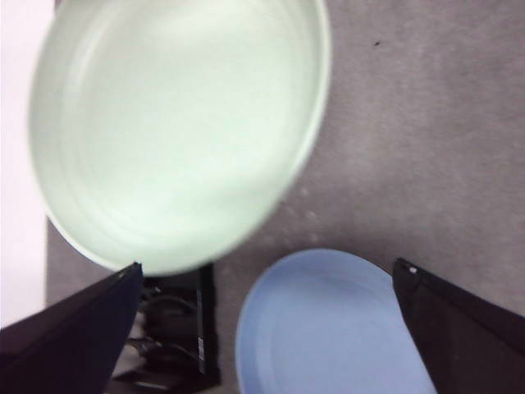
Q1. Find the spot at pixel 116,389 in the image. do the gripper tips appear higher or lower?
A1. Higher

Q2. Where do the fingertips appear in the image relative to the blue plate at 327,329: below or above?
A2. Above

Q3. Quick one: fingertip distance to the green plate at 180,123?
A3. Roughly 0.153 m

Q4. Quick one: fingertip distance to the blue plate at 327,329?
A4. Roughly 0.041 m

